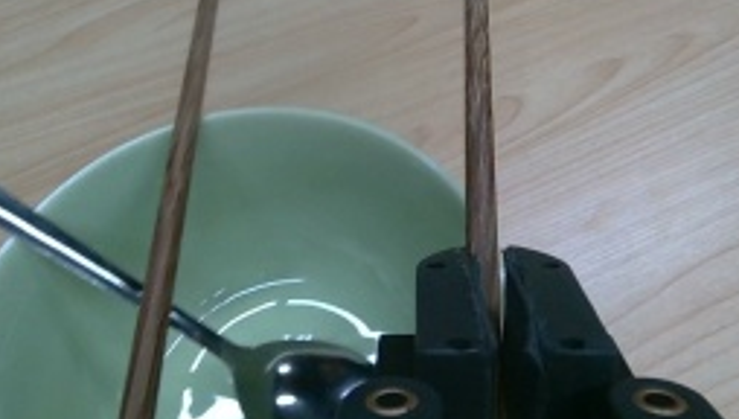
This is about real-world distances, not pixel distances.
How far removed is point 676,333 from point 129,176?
17.3 centimetres

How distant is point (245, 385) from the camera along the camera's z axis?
0.540 feet

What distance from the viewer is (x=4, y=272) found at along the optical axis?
0.152 metres

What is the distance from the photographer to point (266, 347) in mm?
169

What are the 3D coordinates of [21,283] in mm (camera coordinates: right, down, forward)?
(-82, 18, 155)

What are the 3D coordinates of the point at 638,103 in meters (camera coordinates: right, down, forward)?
(0.110, -0.043, 0.254)

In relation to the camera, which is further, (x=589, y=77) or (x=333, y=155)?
(x=589, y=77)

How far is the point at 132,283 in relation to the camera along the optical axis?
0.534ft

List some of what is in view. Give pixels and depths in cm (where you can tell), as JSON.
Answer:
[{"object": "green bowl", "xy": [27, 295], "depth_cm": 15.6}, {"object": "chopstick", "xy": [478, 103]}]

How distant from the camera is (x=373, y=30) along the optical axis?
28.9 cm

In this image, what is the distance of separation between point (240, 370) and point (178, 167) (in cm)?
5.5

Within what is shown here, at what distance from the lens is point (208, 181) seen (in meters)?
0.179

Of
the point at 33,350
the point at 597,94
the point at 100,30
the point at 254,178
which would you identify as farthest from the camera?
the point at 100,30

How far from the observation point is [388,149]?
0.163m

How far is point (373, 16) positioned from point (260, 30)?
0.051 metres

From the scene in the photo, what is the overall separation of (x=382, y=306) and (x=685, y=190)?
0.127 meters

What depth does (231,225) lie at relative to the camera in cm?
18.8
